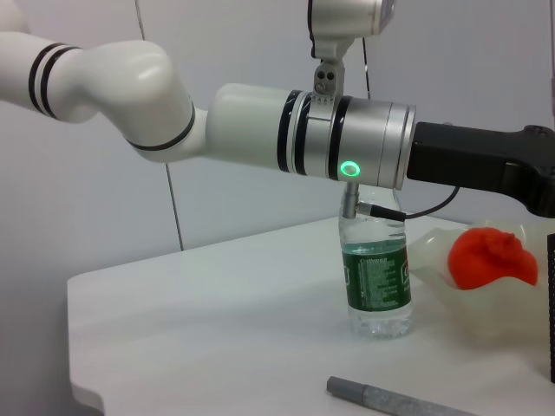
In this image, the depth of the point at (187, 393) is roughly 434 millimeters.
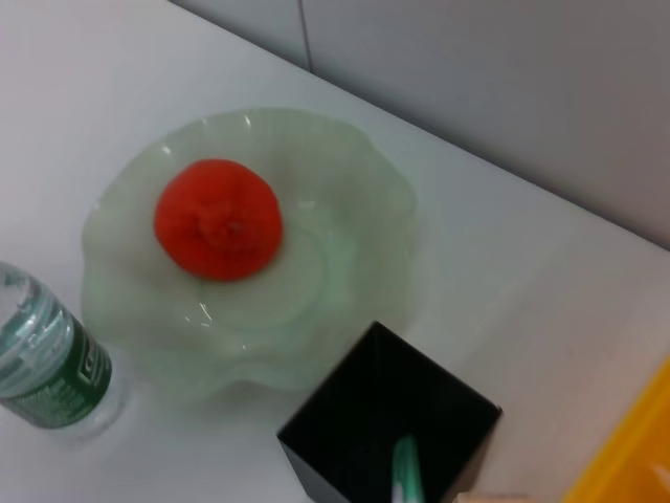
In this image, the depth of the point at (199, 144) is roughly 458 millimeters.
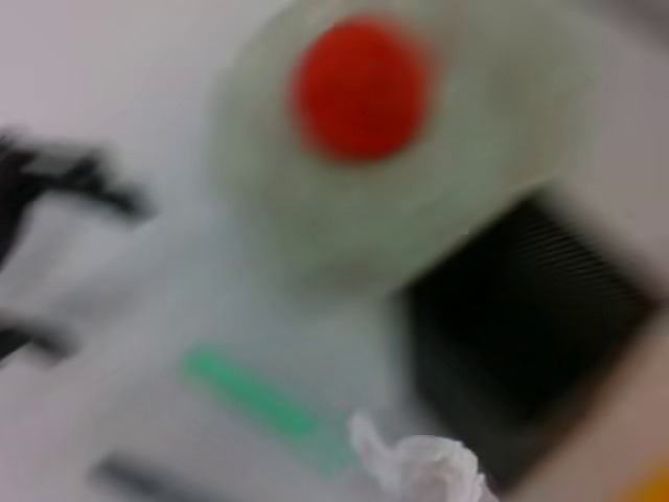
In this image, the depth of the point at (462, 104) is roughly 401 millimeters.
